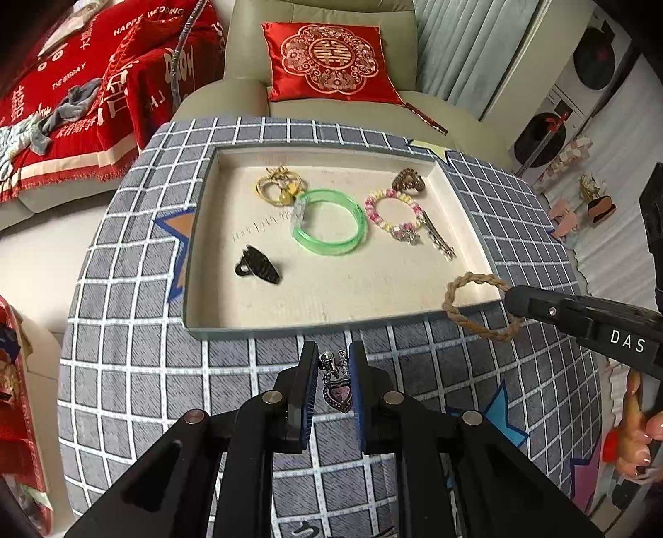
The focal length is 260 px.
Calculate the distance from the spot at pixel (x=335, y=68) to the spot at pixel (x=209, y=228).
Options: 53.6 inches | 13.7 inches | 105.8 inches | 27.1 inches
27.1 inches

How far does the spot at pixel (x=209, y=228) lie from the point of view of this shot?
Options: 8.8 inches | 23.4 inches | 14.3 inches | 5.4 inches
8.8 inches

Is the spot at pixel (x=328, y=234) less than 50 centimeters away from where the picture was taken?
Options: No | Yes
Yes

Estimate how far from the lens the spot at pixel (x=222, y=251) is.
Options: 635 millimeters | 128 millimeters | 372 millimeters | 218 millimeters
218 millimeters

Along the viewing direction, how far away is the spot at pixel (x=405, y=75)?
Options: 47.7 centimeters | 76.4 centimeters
76.4 centimeters

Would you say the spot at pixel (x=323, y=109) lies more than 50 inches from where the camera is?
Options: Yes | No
No

